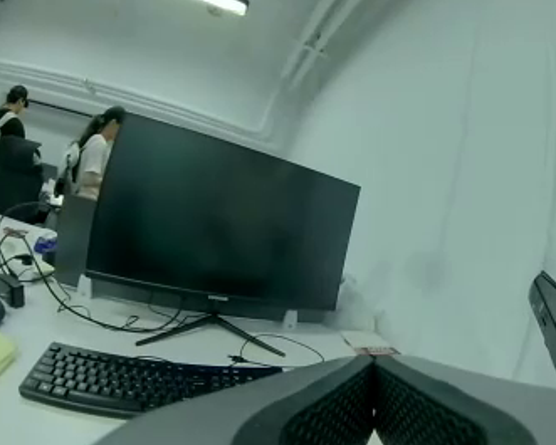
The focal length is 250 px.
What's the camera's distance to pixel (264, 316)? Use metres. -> Approx. 0.75 metres
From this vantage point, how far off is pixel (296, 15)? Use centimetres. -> Approx. 236 centimetres
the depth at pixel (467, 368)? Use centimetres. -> Approx. 43 centimetres
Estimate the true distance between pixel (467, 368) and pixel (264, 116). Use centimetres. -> Approx. 327 centimetres
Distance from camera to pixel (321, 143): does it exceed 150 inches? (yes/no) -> No
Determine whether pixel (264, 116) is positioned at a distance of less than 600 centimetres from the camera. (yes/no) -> Yes
